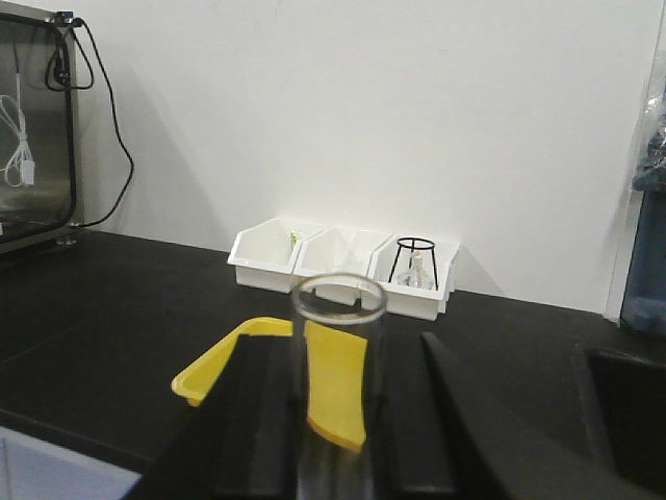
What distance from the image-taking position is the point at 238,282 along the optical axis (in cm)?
116.4

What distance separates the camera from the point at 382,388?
0.099m

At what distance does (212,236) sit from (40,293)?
0.458 m

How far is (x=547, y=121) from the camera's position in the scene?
1.077m

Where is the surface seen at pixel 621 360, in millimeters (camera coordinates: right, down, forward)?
(511, 222, 913)

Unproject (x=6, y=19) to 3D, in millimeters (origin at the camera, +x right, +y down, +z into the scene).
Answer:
(-724, -482, 1148)

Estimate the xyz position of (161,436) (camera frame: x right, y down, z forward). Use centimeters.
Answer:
(-20.8, 24.6, 63.2)

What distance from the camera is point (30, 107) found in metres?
1.246

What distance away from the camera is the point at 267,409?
0.091 m

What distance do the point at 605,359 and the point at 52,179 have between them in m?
1.315

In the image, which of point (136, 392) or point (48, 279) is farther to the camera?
point (48, 279)

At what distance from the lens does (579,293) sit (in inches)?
44.23

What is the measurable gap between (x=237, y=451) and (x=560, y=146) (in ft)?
3.721

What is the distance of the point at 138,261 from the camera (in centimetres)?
128.7

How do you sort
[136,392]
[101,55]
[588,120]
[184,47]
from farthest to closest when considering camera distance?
[101,55] → [184,47] → [588,120] → [136,392]

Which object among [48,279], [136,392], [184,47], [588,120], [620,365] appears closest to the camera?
[136,392]

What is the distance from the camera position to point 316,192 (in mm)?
1284

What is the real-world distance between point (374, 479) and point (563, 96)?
1126 mm

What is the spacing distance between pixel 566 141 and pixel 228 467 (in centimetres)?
113.9

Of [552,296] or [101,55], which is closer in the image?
[552,296]

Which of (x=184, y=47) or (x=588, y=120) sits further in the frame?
(x=184, y=47)

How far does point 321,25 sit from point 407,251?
56.5 cm

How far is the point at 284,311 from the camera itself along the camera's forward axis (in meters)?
1.025
